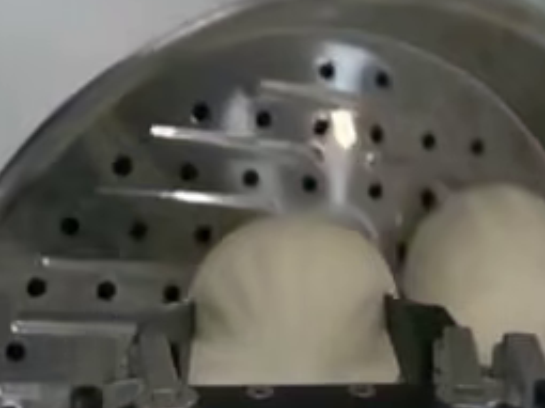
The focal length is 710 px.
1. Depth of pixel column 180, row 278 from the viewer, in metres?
Estimated at 0.272 metres.
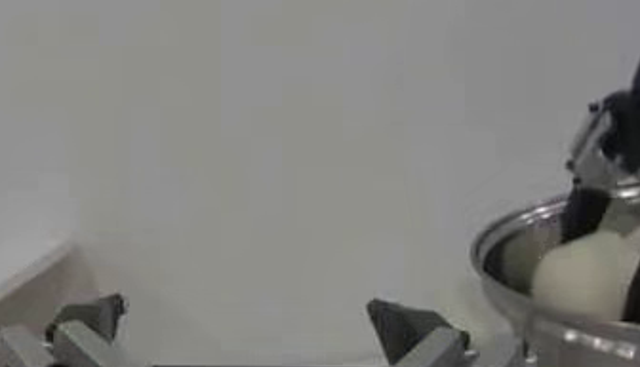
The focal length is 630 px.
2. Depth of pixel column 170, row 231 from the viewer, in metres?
Estimated at 0.790 metres.
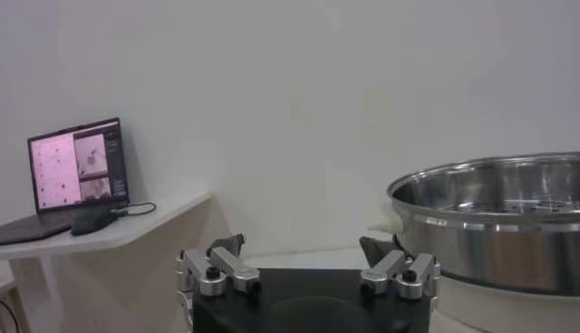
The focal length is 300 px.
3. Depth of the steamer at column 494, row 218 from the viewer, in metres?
Estimated at 0.262 metres.
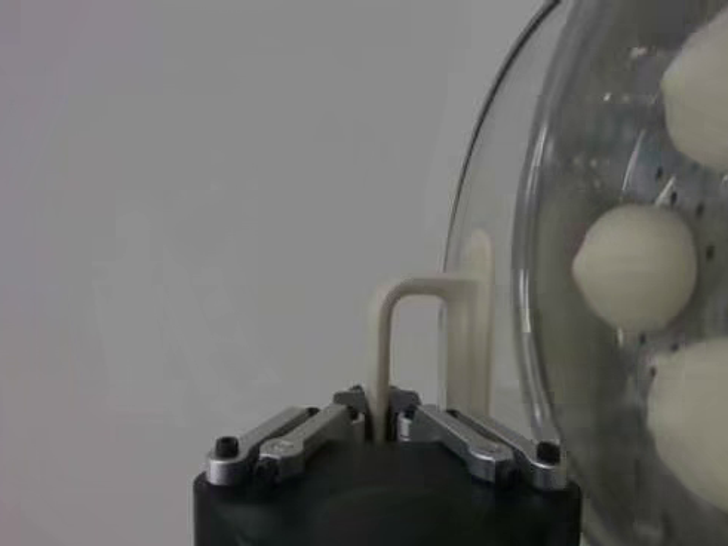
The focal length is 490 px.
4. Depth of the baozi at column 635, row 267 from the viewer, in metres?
Estimated at 0.268 metres.
